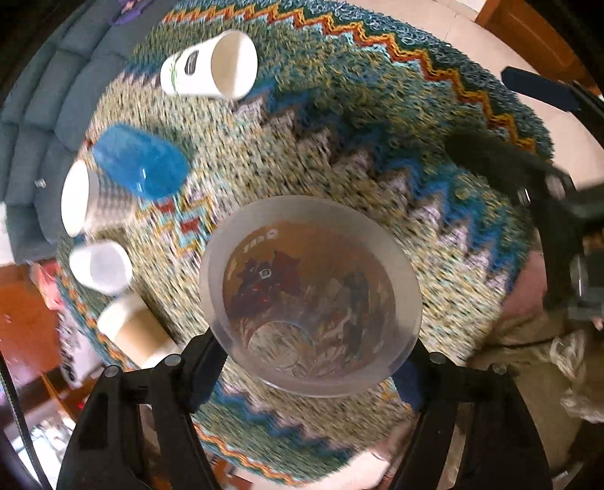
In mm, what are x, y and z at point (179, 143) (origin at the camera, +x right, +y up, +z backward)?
(-132, 116, -202)

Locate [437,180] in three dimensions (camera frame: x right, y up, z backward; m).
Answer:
(0.116, 0.061, -0.169)

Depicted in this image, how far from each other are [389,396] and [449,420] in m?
0.190

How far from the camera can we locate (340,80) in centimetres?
17.2

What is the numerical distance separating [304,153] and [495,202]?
18.6cm

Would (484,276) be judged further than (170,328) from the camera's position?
No

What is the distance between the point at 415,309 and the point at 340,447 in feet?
0.843

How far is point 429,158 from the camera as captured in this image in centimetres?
16.8

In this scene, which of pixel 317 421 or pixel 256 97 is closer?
pixel 256 97

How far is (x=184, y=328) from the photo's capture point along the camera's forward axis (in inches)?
8.80

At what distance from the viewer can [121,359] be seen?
25.8 cm

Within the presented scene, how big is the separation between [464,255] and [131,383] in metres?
0.240

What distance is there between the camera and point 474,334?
175 mm

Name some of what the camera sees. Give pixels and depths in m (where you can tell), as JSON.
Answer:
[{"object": "frosted plastic cup", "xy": [310, 294]}, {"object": "shaggy zigzag table cover", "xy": [377, 150], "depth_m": 0.175}]

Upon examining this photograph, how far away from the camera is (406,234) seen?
17.9 cm

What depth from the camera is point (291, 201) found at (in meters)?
0.102

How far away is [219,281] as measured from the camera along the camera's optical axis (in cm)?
8.7

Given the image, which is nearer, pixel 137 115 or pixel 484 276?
pixel 484 276
